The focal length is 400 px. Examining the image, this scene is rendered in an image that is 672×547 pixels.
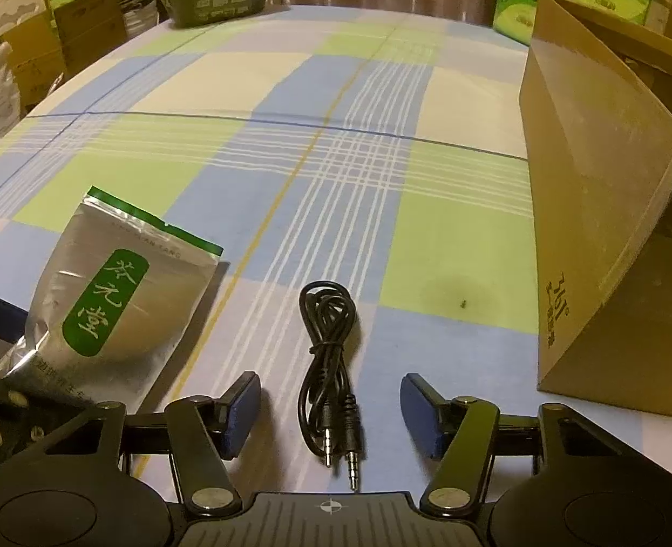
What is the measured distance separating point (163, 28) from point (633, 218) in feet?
2.464

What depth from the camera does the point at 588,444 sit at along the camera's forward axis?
6.9 centimetres

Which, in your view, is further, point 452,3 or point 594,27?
point 452,3

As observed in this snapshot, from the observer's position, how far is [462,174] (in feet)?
0.917

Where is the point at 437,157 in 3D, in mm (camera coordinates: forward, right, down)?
(293, 77, -88)

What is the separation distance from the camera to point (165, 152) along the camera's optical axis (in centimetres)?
30.3

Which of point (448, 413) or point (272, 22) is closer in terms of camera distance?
point (448, 413)

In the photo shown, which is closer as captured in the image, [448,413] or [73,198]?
[448,413]

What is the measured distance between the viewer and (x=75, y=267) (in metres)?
0.148

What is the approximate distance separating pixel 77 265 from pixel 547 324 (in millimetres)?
216

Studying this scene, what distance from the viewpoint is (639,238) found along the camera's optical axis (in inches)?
3.89

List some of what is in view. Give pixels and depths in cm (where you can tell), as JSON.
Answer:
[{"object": "open cardboard box", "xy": [612, 214], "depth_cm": 12.0}, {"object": "coiled black audio cable", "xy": [329, 365]}]

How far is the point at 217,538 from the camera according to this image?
4.5 centimetres

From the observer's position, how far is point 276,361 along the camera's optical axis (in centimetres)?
17.9

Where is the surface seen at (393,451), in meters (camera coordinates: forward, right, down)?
(0.150, 0.023, 0.071)

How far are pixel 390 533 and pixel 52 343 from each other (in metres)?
0.137

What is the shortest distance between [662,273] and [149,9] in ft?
5.594

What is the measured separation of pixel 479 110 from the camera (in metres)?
0.352
